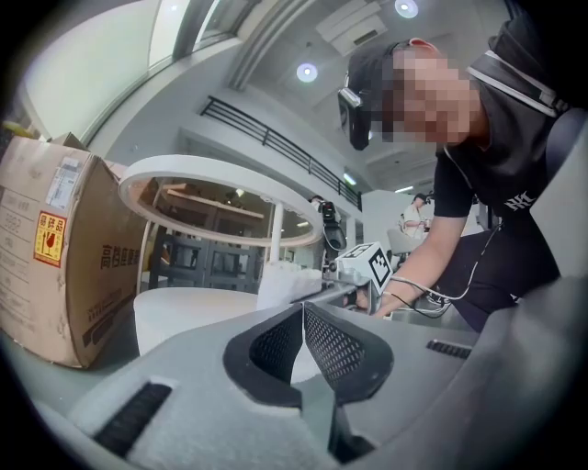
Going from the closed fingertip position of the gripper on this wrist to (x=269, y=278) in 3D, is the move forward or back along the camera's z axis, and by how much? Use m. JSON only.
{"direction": "forward", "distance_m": 0.050}

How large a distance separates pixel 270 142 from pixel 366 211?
443.9cm

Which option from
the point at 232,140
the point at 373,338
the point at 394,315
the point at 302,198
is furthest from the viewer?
the point at 232,140

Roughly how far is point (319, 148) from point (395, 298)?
542.6 centimetres

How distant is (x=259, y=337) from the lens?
0.197ft

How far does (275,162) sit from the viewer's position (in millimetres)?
2979

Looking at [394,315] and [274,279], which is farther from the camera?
[394,315]

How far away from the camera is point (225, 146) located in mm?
2275

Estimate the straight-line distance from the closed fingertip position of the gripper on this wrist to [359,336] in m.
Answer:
0.058

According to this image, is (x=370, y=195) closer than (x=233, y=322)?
No

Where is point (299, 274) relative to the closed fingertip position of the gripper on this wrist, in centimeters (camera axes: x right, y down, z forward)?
(-0.7, -0.4, 6.0)

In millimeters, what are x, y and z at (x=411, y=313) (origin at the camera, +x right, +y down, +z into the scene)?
(887, 614, 824)

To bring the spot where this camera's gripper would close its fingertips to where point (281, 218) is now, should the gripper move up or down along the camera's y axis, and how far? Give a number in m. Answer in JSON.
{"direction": "up", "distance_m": 0.078}

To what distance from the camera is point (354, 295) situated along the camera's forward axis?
19.7 centimetres

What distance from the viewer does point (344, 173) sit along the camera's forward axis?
542.8 centimetres

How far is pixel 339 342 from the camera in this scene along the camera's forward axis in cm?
6.3

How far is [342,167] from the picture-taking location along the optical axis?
17.541 ft

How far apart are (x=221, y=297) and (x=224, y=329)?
483 millimetres

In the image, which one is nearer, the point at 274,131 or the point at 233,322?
the point at 233,322

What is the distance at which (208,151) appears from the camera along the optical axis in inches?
105.74

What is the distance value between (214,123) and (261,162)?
1.279 meters

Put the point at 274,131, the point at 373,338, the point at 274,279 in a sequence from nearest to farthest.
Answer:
the point at 373,338
the point at 274,279
the point at 274,131

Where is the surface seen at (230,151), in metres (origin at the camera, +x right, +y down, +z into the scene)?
(-1.389, -1.717, 2.429)

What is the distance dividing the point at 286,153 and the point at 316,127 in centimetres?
214.6

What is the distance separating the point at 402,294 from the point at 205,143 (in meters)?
3.420

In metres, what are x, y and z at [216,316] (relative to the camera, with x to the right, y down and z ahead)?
(-0.193, 0.192, 0.274)

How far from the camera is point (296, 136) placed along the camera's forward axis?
383.8 centimetres
